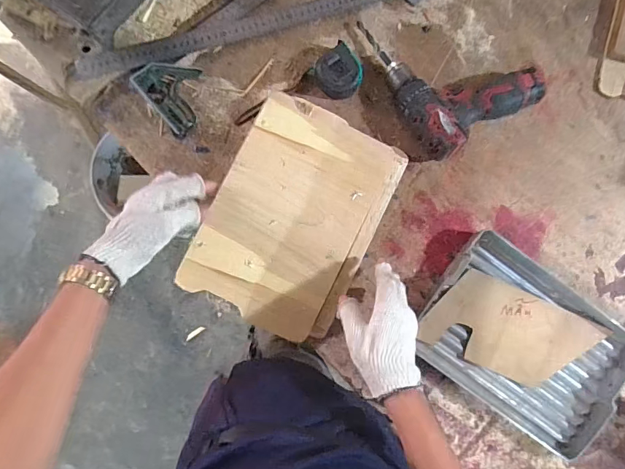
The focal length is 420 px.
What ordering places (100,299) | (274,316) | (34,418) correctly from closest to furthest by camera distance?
(34,418)
(100,299)
(274,316)

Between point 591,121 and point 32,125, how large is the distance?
137.9cm

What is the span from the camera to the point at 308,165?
21.92 inches

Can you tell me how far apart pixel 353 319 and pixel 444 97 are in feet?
1.085

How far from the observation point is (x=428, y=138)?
0.546m

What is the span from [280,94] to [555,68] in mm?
414

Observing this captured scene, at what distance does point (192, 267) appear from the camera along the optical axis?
0.554m

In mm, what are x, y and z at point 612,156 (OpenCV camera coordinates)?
(454, -118, 589)

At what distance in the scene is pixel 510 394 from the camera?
56.3cm

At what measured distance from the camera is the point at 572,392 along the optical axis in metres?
0.561

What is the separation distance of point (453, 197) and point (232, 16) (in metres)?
0.399

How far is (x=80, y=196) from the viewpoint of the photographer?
4.278 feet

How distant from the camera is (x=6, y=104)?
1265 mm

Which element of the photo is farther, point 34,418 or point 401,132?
point 401,132

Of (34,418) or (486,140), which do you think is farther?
(486,140)

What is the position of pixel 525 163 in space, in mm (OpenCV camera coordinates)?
(318, -106, 593)

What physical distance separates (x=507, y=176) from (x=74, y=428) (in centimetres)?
131.2

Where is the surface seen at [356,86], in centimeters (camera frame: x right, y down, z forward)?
(6.2, -20.2, 57.1)

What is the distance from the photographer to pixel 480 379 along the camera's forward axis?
56.5 cm

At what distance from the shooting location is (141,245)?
471mm

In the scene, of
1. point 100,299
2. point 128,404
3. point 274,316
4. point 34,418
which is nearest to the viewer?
point 34,418

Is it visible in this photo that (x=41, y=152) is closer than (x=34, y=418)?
No

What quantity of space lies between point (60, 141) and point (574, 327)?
1.358 m
